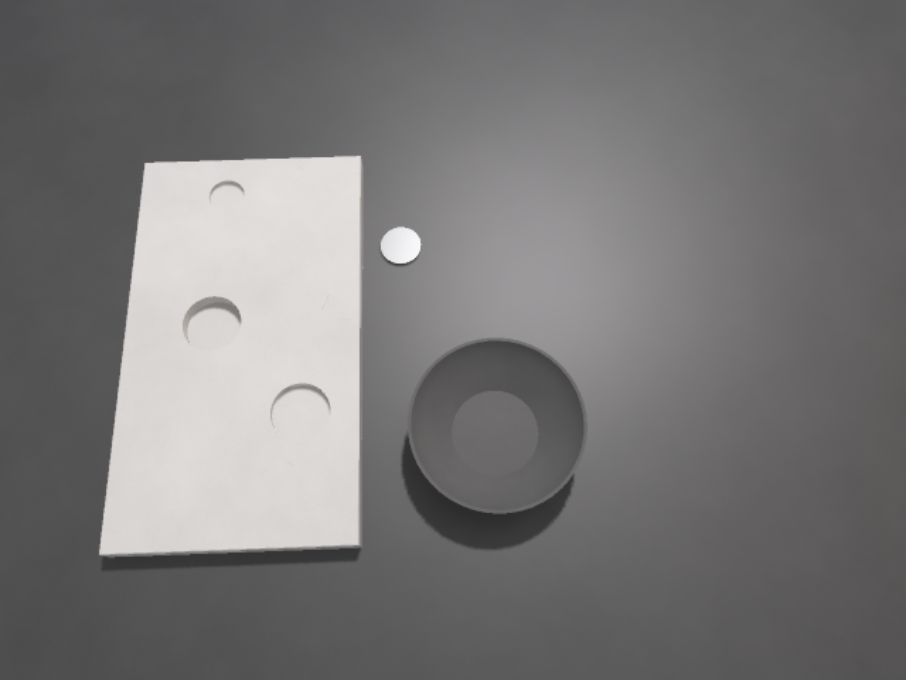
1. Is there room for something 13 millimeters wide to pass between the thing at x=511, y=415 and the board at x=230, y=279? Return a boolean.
True
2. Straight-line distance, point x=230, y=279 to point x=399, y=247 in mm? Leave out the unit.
92
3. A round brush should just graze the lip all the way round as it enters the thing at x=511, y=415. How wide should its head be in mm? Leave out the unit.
82
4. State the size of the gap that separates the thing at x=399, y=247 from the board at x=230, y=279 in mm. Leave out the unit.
10
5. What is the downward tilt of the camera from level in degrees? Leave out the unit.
70
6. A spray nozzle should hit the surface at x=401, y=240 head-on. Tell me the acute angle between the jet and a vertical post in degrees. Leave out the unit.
0
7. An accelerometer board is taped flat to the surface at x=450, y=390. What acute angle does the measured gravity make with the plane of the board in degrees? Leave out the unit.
46
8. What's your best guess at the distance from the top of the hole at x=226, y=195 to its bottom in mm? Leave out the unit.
3
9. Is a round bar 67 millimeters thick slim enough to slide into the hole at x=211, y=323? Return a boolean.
False
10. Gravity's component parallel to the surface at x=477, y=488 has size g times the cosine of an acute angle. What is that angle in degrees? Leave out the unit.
45
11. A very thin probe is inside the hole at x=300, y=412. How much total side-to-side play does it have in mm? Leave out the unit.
30
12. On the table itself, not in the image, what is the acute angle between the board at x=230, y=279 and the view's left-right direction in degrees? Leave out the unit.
88
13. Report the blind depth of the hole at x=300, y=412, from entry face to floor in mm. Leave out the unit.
4
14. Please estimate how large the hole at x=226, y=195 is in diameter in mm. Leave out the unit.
20
